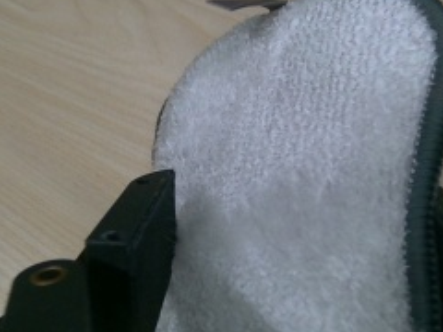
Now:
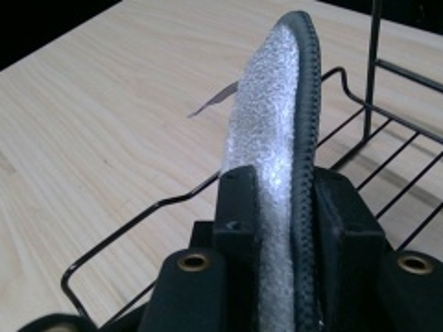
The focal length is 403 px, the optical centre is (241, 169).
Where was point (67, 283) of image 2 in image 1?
out of view
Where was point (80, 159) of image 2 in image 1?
out of view
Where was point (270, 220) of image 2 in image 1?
moved
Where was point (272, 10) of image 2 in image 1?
out of view
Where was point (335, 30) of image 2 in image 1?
out of view
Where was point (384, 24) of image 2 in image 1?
out of view
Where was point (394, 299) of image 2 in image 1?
on the gripper
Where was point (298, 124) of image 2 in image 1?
moved
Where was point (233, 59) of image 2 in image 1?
out of view
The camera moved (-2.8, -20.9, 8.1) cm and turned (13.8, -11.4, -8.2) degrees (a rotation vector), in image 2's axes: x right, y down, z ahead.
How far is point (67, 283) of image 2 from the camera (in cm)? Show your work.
Match in image 1: out of view, so can't triangulate
Estimated depth ~ 24.0 cm
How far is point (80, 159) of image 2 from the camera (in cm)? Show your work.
Match in image 1: out of view, so can't triangulate
Estimated depth ~ 31.1 cm
